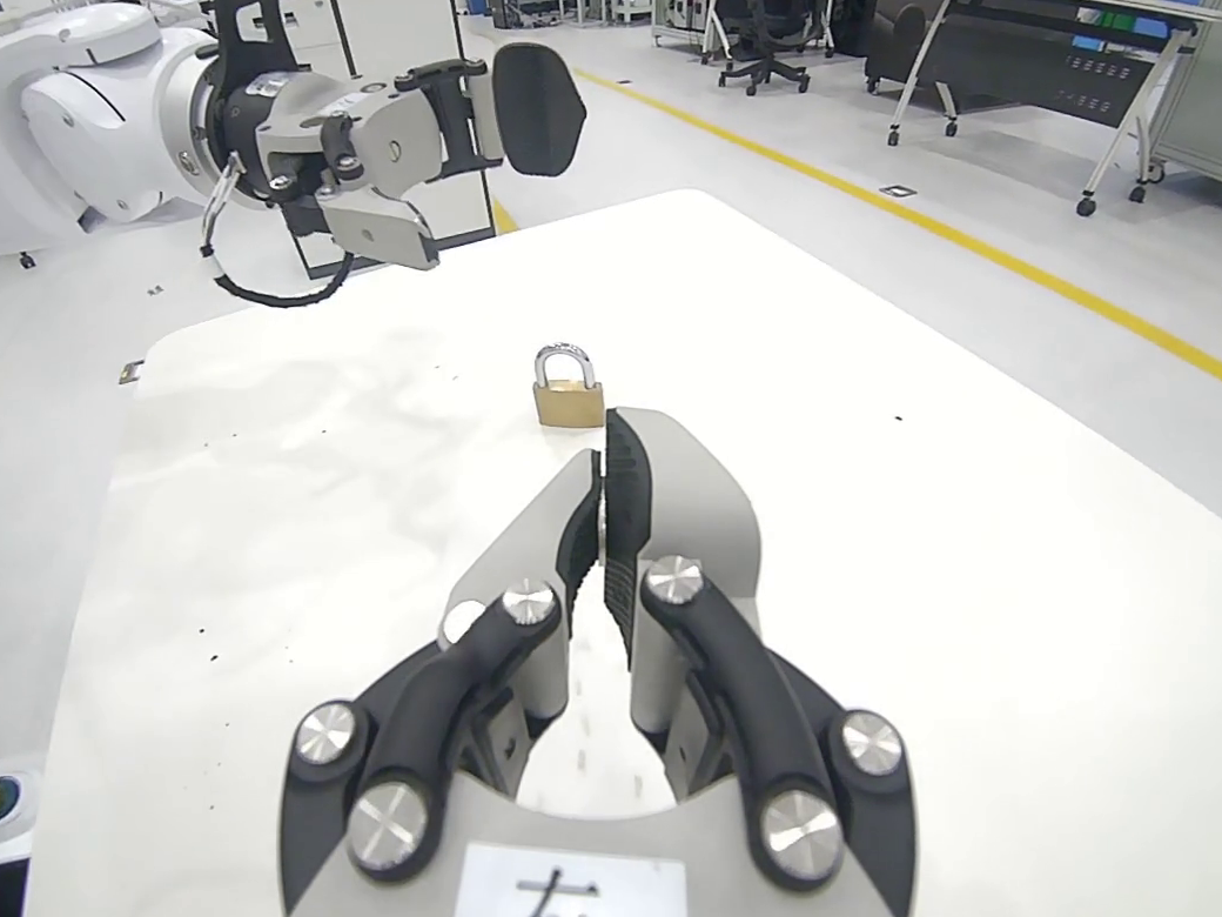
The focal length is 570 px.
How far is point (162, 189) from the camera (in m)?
0.274
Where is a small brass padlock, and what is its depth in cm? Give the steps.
Position in the image: (568, 394)
Endpoints: (532, 385), (602, 385)
Apparent size = 602 - 532 = 70 px
True size: about 4.5 cm
Depth = focal length * true size / apparent size = 570 * 4.5 / 70 = 36.6 cm
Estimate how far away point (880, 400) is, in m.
0.363
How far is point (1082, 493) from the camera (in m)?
0.293
